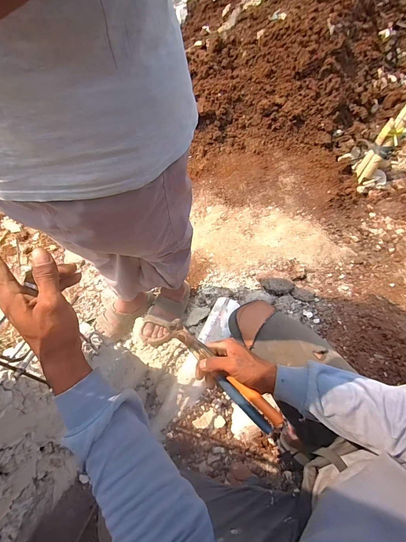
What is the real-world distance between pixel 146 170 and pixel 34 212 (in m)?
0.185

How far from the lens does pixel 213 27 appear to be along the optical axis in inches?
74.93

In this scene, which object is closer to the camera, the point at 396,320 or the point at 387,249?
the point at 396,320

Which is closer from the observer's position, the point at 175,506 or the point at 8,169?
the point at 175,506

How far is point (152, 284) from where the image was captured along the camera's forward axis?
3.116 feet

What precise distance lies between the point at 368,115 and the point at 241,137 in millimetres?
672

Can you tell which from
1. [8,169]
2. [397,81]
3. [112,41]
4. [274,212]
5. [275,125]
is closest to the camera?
[112,41]

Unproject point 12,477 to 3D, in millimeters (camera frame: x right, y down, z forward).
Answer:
(-311, 337, 470)

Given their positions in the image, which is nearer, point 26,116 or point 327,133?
point 26,116

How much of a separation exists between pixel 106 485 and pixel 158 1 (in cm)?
49.6

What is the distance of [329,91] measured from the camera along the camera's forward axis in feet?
4.388

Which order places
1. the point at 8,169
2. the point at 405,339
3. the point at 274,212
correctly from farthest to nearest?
the point at 274,212
the point at 405,339
the point at 8,169

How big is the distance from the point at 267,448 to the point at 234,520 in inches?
13.74

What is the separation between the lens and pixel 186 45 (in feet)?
6.642

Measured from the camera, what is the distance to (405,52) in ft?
5.705

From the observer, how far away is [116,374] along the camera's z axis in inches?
25.93

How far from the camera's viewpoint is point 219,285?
114.3 cm

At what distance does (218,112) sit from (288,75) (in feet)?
1.231

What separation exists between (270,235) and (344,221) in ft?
1.095

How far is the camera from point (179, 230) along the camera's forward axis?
1.947ft

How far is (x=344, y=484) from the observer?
1.205ft

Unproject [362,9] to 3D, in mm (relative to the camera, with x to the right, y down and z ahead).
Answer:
(816, -1338, 1489)

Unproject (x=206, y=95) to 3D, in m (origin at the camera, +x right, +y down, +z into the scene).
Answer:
(0.018, -0.861, 1.418)
